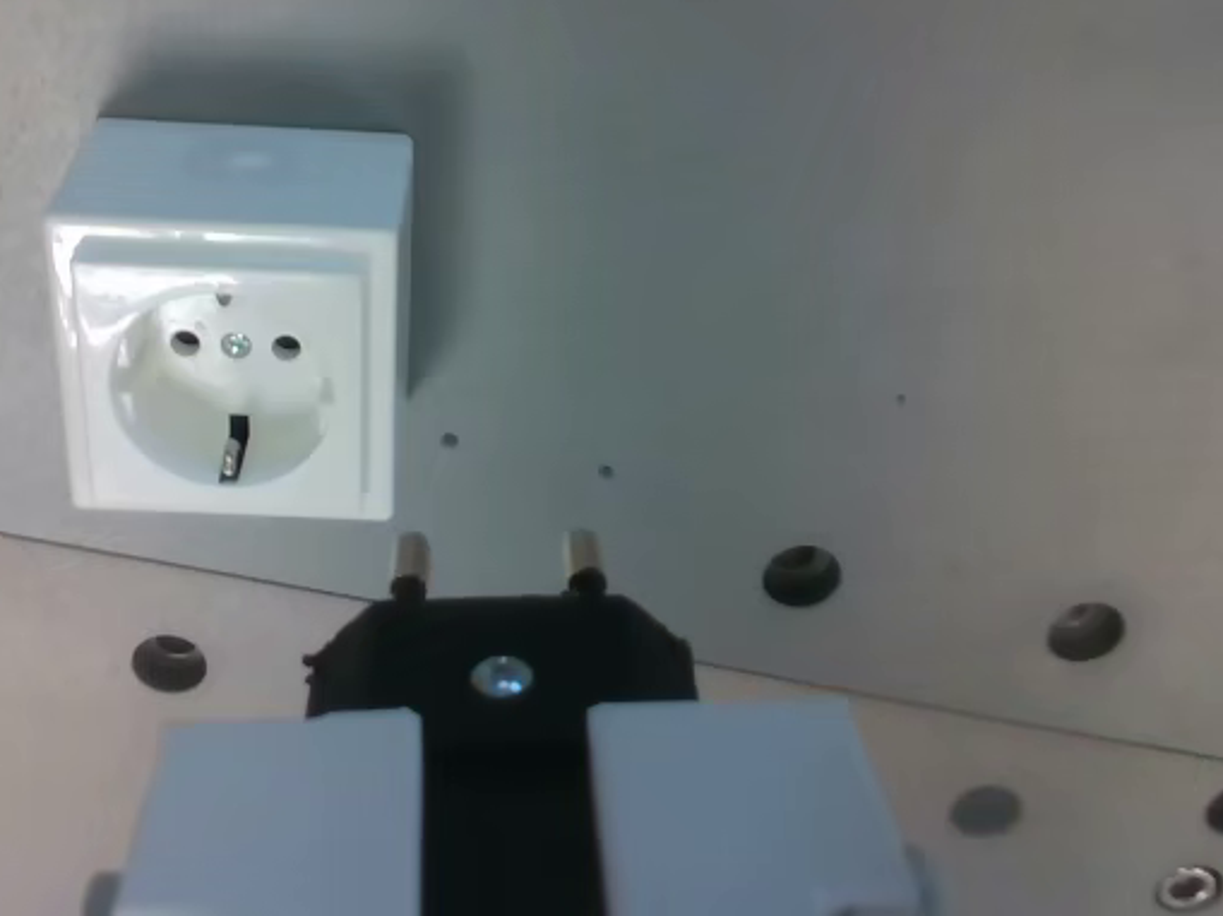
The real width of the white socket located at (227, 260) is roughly 61 millimetres.
